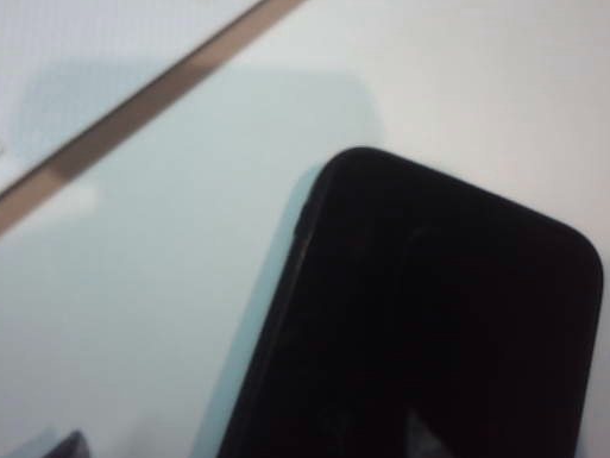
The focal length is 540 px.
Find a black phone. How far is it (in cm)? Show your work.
Position in the image: (435, 305)
Endpoints: (265, 322), (576, 430)
Span in the image = √((576 - 265)² + (430 - 322)²) = 329 px
Actual span ≈ 8.1 cm
Distance from the camera = focal length × actual span / span in the image = 540 × 8.1 / 329 = 13.3 cm
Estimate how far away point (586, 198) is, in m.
0.153
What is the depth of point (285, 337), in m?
0.120
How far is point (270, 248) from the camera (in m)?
0.130
